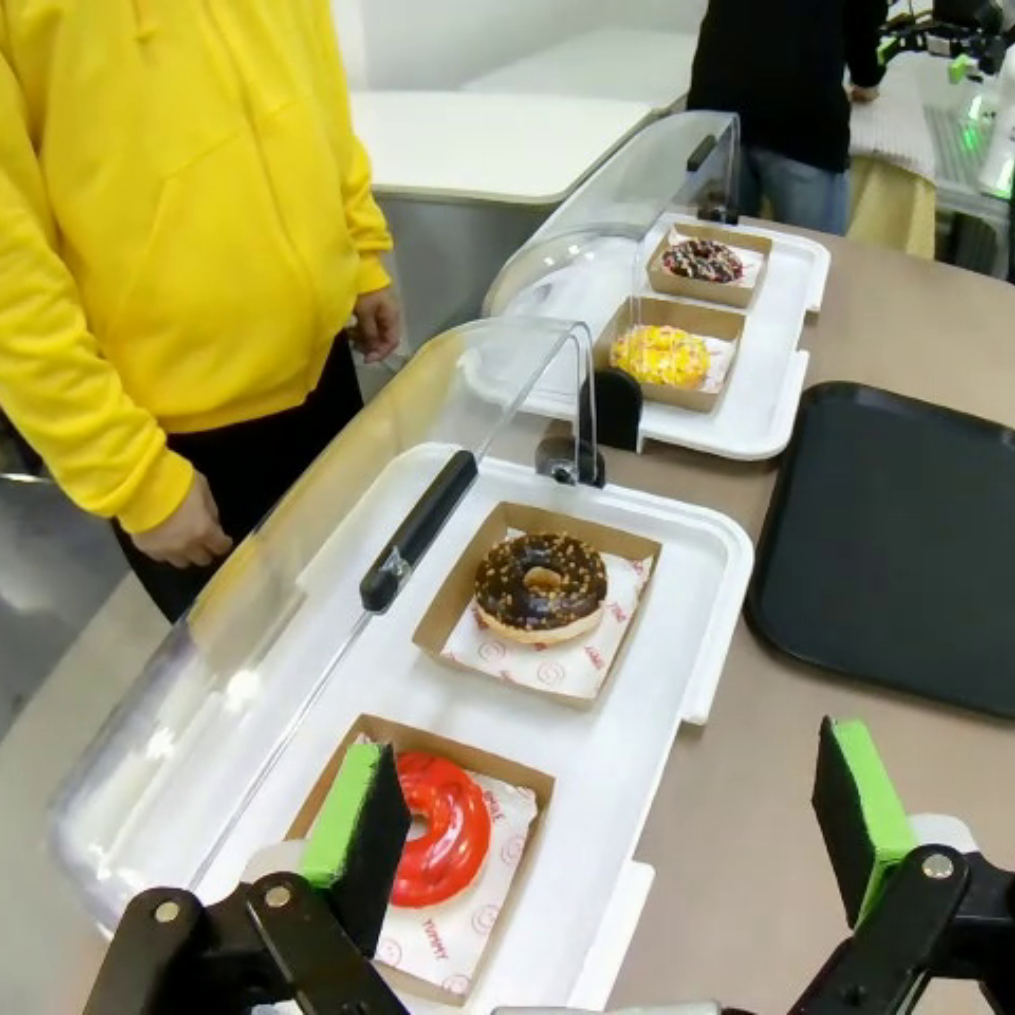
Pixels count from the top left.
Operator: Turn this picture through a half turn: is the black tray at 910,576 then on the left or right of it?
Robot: Left.
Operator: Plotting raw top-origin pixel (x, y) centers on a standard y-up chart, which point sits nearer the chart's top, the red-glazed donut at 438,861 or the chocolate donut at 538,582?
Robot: The red-glazed donut.
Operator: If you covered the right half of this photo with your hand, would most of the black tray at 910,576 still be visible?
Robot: No.
